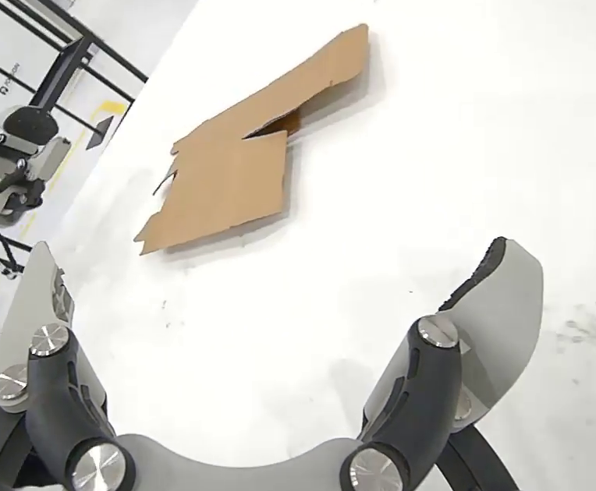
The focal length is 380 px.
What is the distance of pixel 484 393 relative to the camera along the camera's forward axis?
0.09m

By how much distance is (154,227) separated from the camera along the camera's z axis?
32.1 cm

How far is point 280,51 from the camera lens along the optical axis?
343 mm

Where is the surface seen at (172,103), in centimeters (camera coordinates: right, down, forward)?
(-16.0, -17.7, 44.7)

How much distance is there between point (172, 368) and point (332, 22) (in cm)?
30.8

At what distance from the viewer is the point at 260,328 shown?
23.6cm

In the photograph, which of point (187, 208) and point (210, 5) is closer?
point (187, 208)

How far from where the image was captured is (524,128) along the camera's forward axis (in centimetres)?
18.5

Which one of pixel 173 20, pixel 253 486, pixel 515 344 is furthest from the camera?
pixel 173 20

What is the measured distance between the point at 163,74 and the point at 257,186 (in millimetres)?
351

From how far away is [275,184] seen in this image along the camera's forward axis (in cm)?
25.9

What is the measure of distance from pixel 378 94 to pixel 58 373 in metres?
0.24

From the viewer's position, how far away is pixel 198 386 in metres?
0.25

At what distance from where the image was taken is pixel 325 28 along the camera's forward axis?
31.4cm

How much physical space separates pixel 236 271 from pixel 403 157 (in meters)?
0.14

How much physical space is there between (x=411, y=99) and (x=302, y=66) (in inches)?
4.51

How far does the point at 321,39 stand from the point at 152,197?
228 millimetres

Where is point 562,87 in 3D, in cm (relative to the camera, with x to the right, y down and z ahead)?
(12.7, -7.5, 18.1)

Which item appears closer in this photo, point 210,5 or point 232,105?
point 232,105

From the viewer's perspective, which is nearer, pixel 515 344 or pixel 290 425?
pixel 515 344

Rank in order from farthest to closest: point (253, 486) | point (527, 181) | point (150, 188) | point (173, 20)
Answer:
1. point (173, 20)
2. point (150, 188)
3. point (527, 181)
4. point (253, 486)

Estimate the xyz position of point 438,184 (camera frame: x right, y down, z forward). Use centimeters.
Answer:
(7.3, -3.2, 20.1)

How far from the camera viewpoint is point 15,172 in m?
0.32
